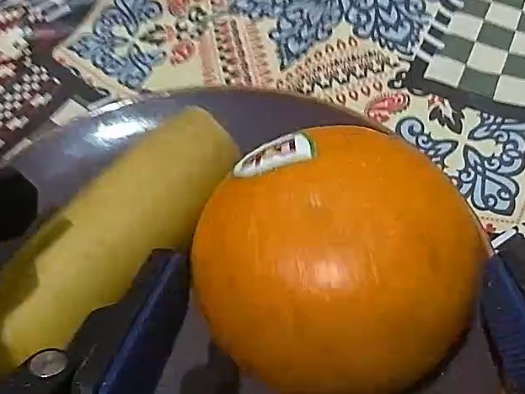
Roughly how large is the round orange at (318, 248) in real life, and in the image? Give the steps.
Real span ≈ 6.3 cm
Edges: (235, 165), (438, 368)
Span in the image = √((438 - 235)² + (368 - 165)²) = 287 px
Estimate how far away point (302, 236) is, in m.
0.095
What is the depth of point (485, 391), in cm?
10.8
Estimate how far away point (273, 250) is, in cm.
9.6
